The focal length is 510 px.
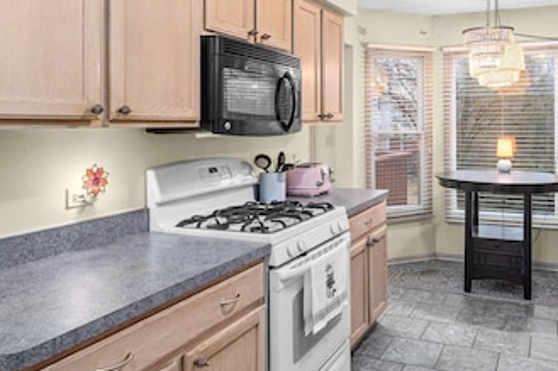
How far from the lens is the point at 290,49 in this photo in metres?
2.88

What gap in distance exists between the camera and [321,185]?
330cm

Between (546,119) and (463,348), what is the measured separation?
2.48 metres

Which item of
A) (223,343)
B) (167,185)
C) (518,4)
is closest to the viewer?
(223,343)

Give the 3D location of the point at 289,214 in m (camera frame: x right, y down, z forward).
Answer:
(0.06, 0.13, 2.46)

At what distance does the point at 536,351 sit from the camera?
3.00 meters

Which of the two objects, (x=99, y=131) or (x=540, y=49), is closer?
(x=99, y=131)

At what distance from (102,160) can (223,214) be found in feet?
2.03

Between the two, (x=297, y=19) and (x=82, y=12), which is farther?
(x=297, y=19)

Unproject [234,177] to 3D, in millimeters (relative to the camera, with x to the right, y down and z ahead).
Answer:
(-221, -57, 2846)

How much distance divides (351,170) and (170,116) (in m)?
2.79

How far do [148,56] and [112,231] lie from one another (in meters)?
0.73

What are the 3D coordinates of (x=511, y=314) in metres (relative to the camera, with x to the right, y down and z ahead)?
(1.65, 0.91, 3.57)

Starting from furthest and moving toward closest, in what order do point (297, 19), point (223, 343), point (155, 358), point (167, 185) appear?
point (297, 19)
point (167, 185)
point (223, 343)
point (155, 358)

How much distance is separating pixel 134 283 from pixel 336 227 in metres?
1.18

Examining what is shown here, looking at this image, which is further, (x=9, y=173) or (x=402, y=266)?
(x=402, y=266)

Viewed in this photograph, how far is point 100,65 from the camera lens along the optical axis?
176cm

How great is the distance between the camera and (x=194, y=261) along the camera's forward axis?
1857 mm

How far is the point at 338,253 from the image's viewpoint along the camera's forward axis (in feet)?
8.29

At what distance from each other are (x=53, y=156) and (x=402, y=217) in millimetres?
3542

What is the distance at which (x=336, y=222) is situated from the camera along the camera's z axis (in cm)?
258

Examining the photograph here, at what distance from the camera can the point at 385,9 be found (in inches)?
181

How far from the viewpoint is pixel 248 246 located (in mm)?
2044
